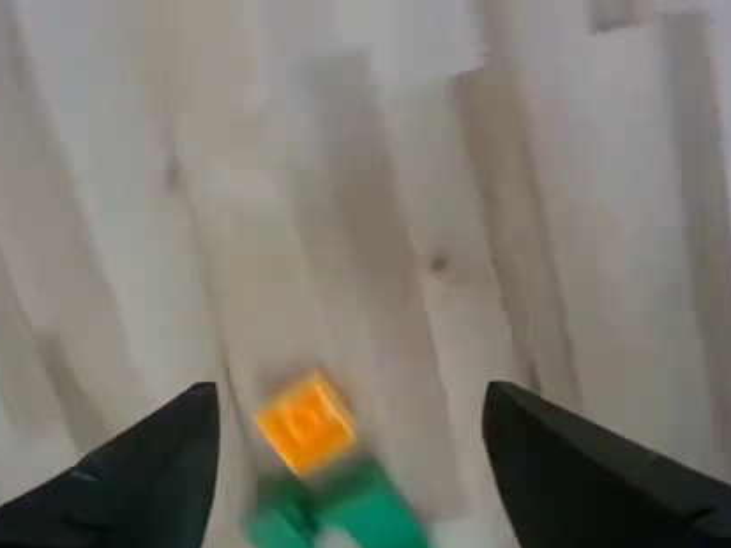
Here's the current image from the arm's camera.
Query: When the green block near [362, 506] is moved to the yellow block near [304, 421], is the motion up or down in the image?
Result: Up.
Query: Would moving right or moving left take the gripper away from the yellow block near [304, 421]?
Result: Right.
